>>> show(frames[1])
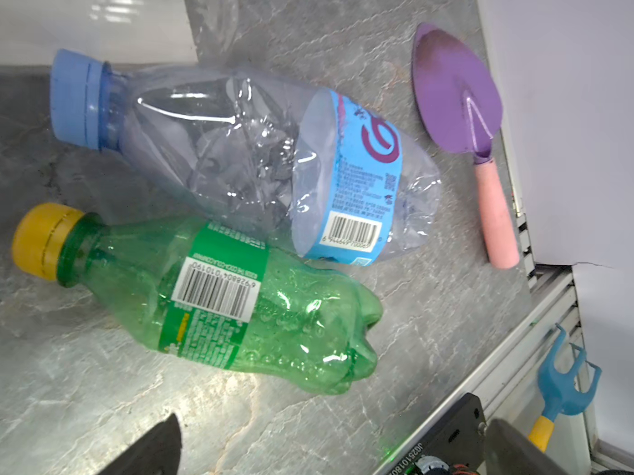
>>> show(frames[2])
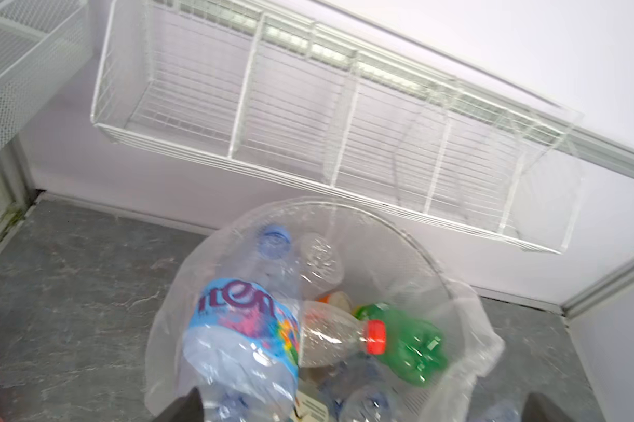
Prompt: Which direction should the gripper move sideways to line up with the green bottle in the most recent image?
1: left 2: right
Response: 2

